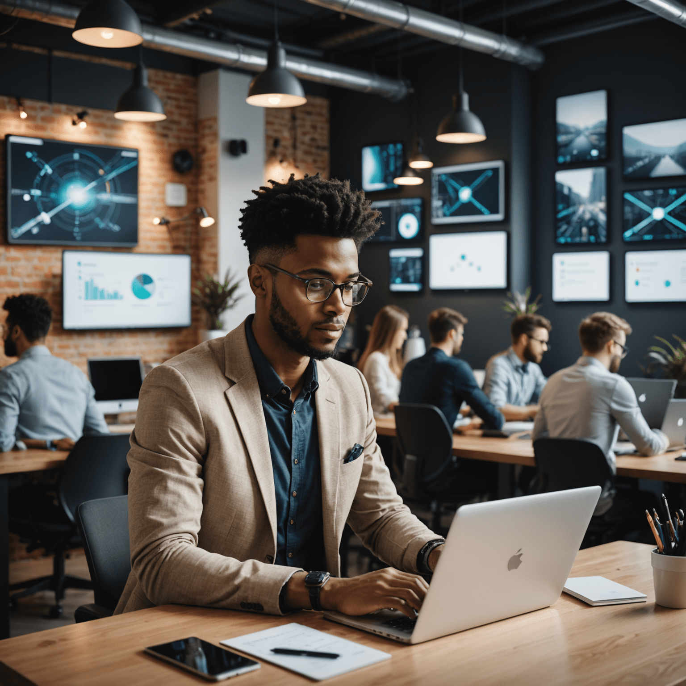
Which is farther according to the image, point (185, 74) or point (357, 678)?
point (185, 74)

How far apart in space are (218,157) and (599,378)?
14.1ft

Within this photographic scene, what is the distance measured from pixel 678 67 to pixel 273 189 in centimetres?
523

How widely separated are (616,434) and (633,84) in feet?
11.6

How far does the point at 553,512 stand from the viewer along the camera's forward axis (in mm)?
1420

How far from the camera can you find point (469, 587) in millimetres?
1332

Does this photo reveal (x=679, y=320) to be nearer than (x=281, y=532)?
No

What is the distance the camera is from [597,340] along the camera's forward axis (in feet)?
12.4

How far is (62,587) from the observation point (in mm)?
4121

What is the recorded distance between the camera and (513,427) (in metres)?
4.83

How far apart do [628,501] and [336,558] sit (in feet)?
8.35

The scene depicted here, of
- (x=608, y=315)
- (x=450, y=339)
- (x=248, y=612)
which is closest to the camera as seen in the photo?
(x=248, y=612)

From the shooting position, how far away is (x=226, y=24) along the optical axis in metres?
6.91

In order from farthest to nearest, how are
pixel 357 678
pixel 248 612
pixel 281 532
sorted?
pixel 281 532 → pixel 248 612 → pixel 357 678

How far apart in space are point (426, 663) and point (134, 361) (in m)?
4.85

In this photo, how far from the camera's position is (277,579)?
4.76 feet

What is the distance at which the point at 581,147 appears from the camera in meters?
6.48

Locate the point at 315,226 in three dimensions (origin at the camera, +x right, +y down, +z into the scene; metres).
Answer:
(-0.06, -0.25, 1.70)

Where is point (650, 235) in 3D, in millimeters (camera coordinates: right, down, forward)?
(2371, -831, 6066)

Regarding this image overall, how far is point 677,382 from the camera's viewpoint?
470 centimetres

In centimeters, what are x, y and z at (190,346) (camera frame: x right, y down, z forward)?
(-140, 3, 723)

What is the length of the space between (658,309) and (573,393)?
2.64 m
